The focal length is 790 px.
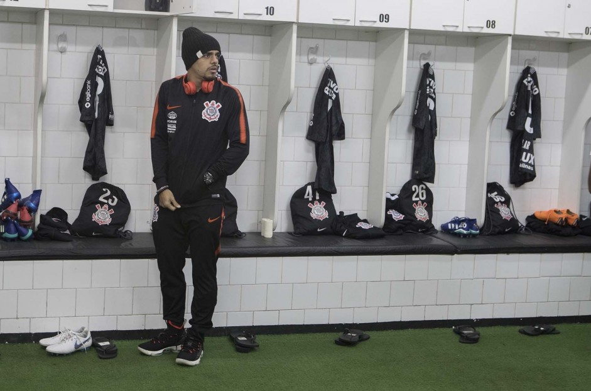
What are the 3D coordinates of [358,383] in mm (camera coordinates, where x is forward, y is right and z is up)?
(3807, 304, -899)

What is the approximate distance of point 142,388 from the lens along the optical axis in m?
3.60

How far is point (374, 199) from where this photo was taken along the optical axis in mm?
5246

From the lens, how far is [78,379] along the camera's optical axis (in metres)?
3.66

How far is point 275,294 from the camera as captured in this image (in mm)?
4582

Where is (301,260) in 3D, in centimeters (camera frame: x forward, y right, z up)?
(461, 4, -38)

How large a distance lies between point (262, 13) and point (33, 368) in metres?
2.33

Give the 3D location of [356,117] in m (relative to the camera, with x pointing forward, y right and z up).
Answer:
(5.27, 0.40, 0.52)

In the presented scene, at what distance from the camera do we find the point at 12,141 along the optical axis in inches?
183

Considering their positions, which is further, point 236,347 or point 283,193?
point 283,193

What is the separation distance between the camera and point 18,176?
185 inches

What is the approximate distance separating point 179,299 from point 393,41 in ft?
7.13

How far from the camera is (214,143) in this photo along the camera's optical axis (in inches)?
152

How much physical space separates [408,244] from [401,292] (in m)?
0.30

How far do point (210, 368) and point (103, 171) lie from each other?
1.46m

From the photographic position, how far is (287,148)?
17.0 feet

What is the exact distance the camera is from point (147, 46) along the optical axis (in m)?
4.82

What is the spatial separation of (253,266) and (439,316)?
123 centimetres

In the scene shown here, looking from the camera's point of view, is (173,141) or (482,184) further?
(482,184)

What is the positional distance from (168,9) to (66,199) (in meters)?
1.29

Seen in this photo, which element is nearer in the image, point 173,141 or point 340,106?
point 173,141
